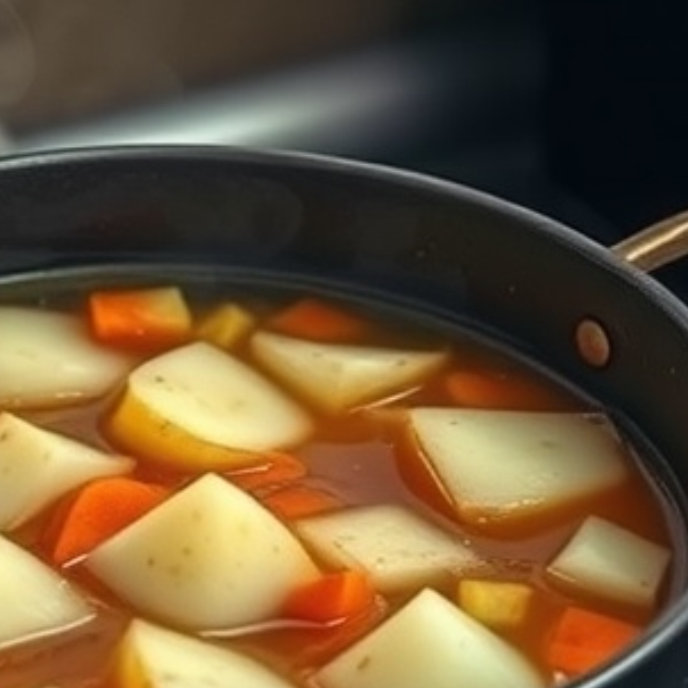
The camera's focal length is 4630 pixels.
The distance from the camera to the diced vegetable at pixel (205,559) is 39.3 inches.
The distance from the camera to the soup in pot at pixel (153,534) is 39.5 inches.
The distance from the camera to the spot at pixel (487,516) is 40.7 inches.
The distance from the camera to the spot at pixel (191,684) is 38.0 inches.
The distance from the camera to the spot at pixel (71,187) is 42.6 inches.
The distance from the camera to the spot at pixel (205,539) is 39.4 inches.
